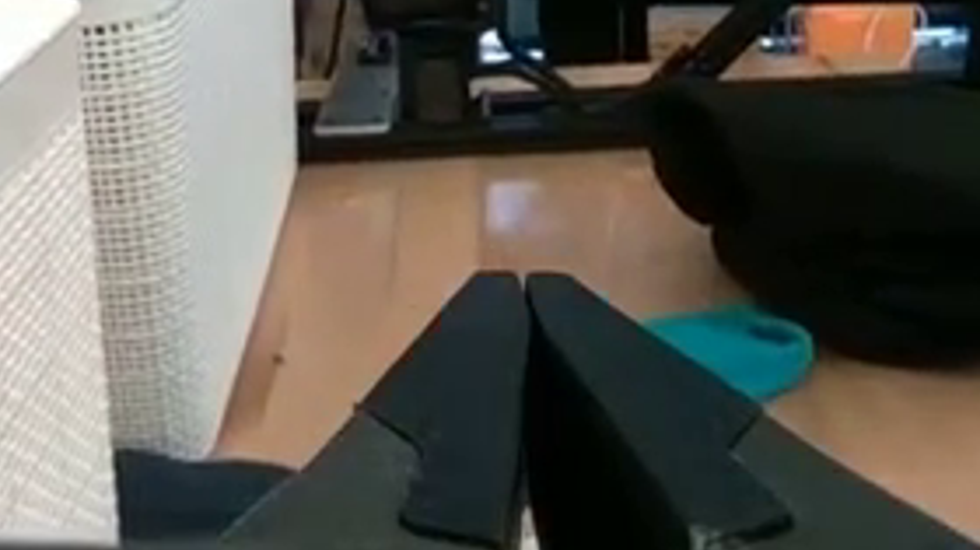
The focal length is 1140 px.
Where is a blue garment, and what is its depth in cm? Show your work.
Position in the image: (747, 345)
Edge pixels: (684, 316), (803, 375)
Size in the image = sqrt((803 - 684)^2 + (375 - 316)^2) = 133 px
Real size: about 6.2 cm
Depth = focal length * real size / size in the image = 1140 * 6.2 / 133 = 53.1 cm
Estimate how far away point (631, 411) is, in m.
0.075
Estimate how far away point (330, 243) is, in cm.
66.5
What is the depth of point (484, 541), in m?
0.060
